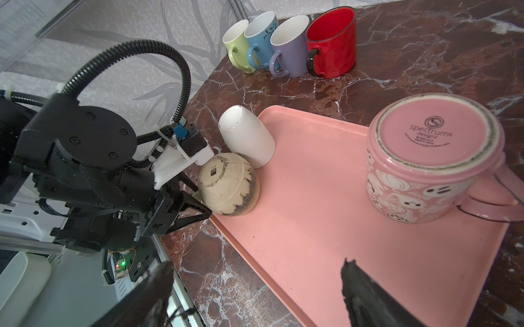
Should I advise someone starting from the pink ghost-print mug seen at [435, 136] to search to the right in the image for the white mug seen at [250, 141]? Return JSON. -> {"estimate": "no"}
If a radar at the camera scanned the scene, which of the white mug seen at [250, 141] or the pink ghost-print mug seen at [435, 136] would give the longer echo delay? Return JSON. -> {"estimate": "the white mug"}
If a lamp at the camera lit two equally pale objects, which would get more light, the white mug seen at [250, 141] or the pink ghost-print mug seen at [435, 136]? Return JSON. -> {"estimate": "the pink ghost-print mug"}
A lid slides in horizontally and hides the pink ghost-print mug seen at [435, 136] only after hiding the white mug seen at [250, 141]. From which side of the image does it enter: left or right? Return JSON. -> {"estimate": "left"}
